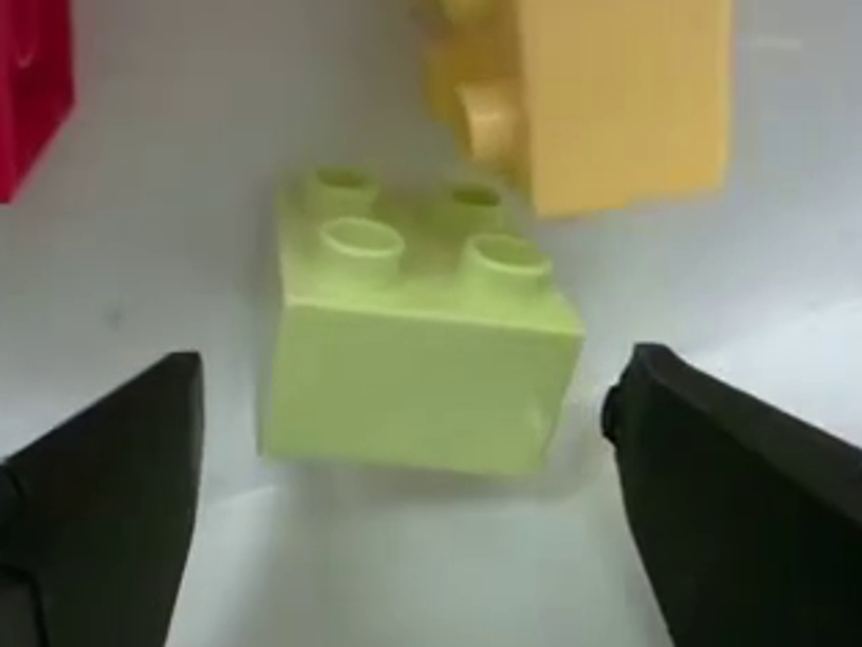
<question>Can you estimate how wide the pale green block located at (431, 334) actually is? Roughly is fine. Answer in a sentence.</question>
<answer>The real-world width of the pale green block located at (431, 334) is close to 32 millimetres.</answer>
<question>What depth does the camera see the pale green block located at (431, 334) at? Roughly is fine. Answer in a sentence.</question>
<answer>The pale green block located at (431, 334) appears at a camera distance of 95 millimetres.</answer>
